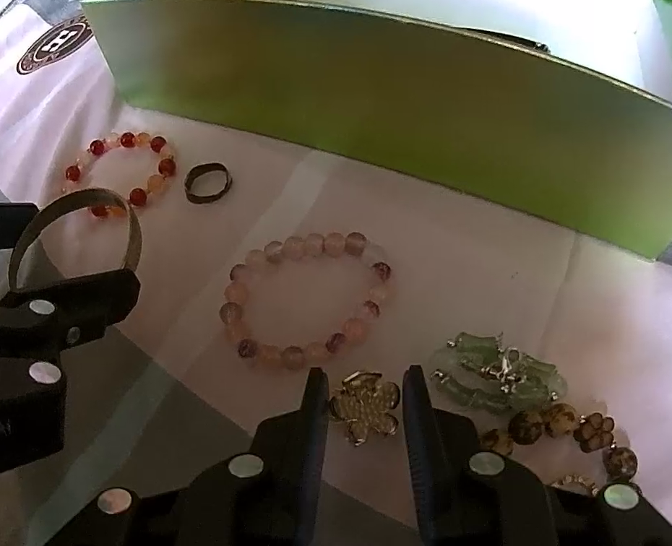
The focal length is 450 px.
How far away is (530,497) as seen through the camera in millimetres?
64

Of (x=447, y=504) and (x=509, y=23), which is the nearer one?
(x=447, y=504)

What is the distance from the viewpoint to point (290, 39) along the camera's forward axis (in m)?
0.14

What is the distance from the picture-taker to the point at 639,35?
21.6 centimetres

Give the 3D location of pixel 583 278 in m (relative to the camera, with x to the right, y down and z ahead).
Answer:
(0.092, 0.002, 0.148)

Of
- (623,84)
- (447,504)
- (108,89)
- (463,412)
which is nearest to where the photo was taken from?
(447,504)

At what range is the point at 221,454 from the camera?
0.428 feet

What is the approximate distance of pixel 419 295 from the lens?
15.1 cm

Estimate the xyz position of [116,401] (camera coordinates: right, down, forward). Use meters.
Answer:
(-0.079, 0.045, 0.140)

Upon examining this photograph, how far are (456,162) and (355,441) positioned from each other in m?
0.10

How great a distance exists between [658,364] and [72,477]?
0.22 metres

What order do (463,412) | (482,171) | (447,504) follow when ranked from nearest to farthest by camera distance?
1. (447,504)
2. (463,412)
3. (482,171)

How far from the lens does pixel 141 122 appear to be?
0.678 ft

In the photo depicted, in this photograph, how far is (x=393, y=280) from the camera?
0.15 meters

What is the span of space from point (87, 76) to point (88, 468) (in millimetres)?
232

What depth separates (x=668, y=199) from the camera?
122 millimetres

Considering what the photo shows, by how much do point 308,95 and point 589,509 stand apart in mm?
157

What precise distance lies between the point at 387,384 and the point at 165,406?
7.5 centimetres

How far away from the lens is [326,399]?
108 mm

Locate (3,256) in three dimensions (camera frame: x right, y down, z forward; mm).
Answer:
(-164, -8, 174)

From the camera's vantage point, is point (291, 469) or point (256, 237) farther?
point (256, 237)

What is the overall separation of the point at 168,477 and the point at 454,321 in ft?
0.36

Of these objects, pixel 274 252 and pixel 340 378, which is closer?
pixel 340 378
